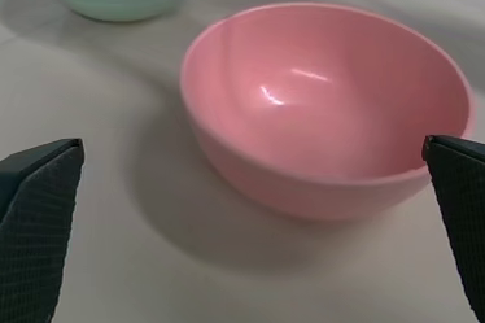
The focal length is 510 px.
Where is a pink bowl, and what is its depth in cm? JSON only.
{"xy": [315, 101], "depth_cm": 28.7}
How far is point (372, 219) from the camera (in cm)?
23.0
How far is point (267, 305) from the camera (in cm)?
20.2
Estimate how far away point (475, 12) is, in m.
0.38
